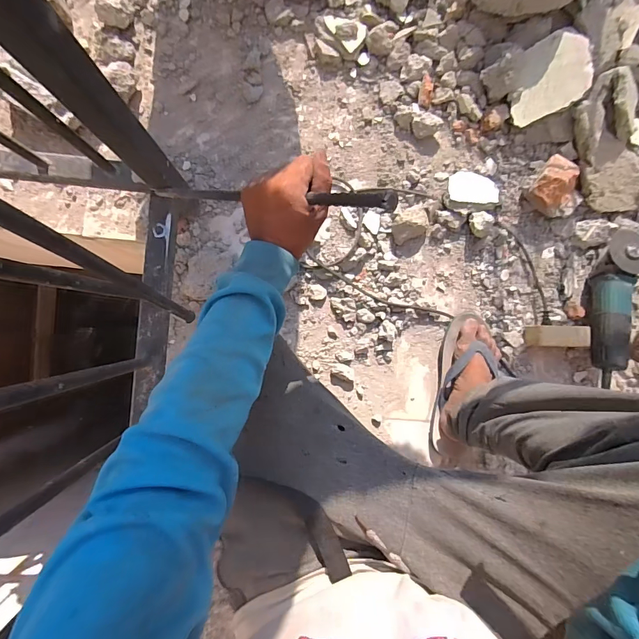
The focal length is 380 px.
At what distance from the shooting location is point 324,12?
75.3 centimetres

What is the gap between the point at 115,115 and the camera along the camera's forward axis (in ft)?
1.33

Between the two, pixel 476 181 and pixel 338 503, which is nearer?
pixel 338 503

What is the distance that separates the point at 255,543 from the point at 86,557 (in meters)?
0.27

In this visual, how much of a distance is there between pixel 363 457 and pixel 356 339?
0.33m

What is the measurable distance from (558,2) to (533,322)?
1.970 feet

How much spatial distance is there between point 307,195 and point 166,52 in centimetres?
62.5

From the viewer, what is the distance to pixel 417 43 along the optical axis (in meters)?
0.75

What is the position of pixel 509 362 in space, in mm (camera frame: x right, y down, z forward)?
(381, 87, 767)

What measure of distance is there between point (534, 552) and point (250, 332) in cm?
34.4

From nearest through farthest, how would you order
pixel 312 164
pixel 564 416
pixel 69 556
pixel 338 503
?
pixel 69 556
pixel 312 164
pixel 338 503
pixel 564 416

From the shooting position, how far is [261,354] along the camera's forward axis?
0.36 metres

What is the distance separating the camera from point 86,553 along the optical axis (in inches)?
9.24

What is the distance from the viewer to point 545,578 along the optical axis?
0.36 m

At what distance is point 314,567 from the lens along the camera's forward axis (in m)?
0.46

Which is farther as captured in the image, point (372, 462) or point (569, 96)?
point (569, 96)

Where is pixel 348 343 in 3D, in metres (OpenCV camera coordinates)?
(0.057, 0.047, 0.753)

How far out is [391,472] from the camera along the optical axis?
0.43m

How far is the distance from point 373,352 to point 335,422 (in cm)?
31.1

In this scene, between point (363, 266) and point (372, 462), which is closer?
point (372, 462)

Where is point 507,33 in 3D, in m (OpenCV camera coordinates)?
(0.373, -0.569, 0.760)

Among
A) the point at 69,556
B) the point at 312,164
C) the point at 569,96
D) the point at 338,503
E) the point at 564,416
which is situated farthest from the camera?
the point at 569,96

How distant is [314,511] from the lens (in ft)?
1.46
